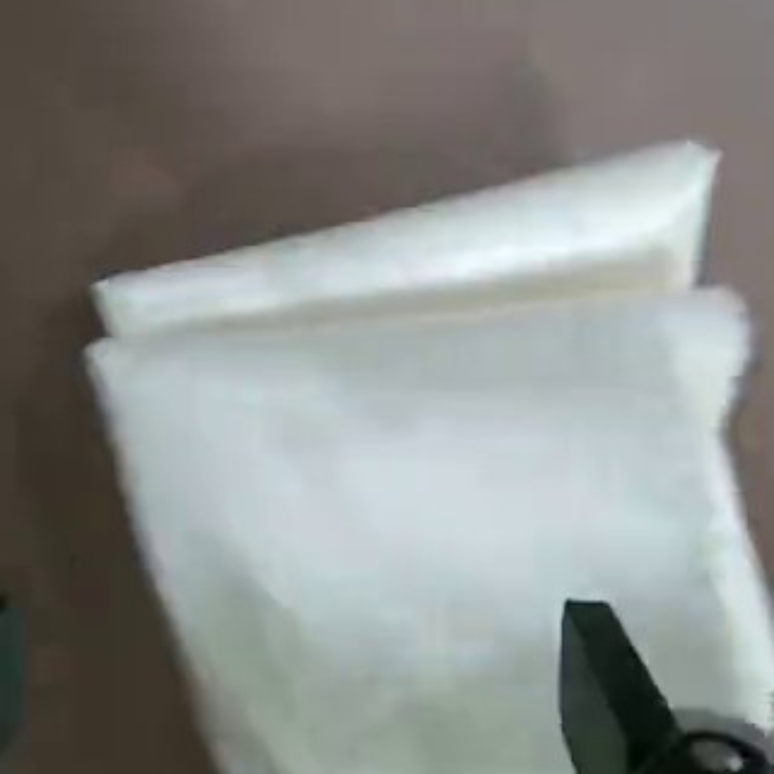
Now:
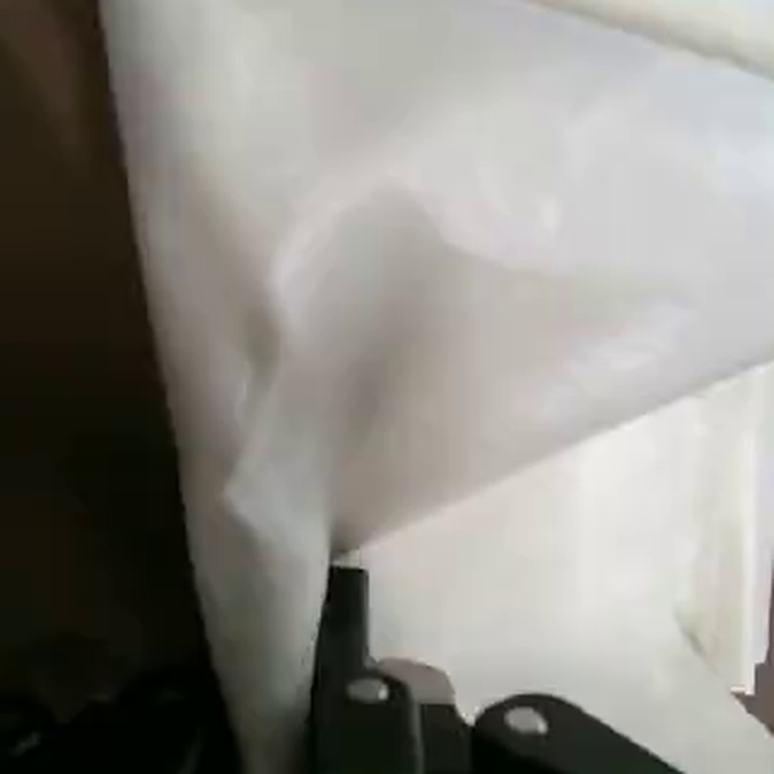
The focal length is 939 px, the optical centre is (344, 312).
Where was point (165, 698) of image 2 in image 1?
on the gripper
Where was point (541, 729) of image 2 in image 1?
on the gripper
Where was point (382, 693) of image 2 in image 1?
on the gripper
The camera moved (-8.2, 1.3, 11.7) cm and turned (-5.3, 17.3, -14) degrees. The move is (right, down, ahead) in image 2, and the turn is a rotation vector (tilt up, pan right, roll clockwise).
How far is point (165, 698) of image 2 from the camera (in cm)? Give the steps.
In image 1: it moves with the camera, so can't triangulate
Depth ≈ 10.7 cm
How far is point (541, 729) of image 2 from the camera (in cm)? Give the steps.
In image 1: it moves with the camera, so can't triangulate
Depth ≈ 10.0 cm
